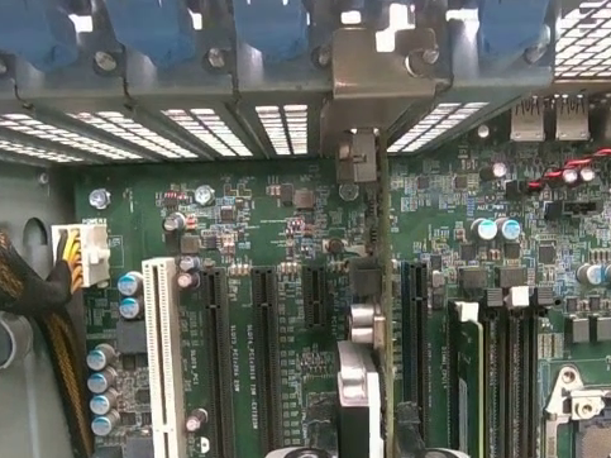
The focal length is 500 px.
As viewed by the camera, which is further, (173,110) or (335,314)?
(335,314)

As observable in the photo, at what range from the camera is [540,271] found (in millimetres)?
204

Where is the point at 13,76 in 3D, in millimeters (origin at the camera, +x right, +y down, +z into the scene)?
(-54, -28, 97)

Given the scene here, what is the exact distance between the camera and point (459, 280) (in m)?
0.20

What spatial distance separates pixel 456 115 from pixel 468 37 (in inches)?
1.24

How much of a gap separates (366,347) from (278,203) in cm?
7.7

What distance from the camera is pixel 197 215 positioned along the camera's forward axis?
206 mm

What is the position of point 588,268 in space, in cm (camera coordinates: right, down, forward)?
(11.8, 1.7, 20.0)

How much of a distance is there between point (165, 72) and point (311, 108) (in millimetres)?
32

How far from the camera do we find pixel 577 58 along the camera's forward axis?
148mm

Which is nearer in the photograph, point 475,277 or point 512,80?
point 512,80

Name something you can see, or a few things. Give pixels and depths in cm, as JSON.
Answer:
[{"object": "motherboard", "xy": [248, 265], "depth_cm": 20.6}, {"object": "gpu", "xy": [359, 404], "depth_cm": 13.1}]

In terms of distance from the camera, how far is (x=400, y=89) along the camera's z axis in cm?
9.7

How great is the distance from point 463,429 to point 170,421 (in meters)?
0.12

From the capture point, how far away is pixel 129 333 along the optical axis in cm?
20.2

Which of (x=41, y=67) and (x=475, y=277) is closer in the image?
(x=41, y=67)

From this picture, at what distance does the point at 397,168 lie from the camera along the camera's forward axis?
205 millimetres

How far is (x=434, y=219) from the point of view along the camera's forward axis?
20.5cm
